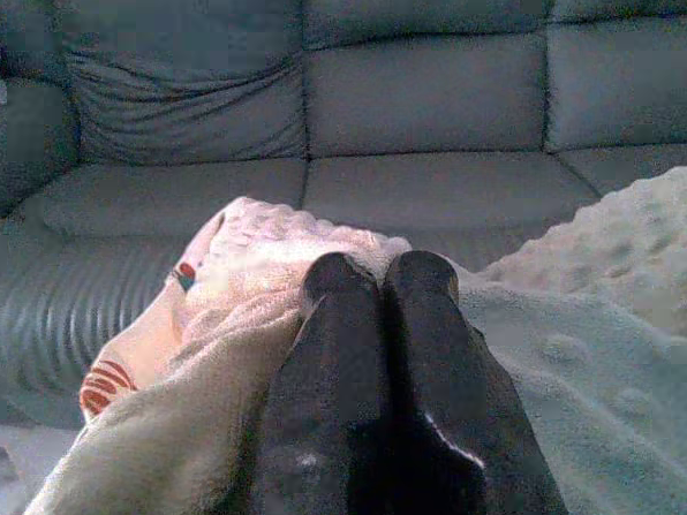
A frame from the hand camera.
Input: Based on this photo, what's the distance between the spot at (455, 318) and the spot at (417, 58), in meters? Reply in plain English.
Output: The distance separating the spot at (455, 318) and the spot at (417, 58) is roughly 1.011 meters.
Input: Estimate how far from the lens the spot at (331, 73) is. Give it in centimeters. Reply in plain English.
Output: Relative to the camera, the spot at (331, 73) sits at a depth of 99.9 centimeters.
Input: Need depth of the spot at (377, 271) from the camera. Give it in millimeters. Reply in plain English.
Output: In camera coordinates, the spot at (377, 271) has a depth of 103 millimeters.
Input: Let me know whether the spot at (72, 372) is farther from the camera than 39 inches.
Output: No.
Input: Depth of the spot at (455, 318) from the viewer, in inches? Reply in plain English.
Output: Measured from the camera, the spot at (455, 318) is 2.9 inches away.
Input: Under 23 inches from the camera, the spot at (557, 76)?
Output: No.
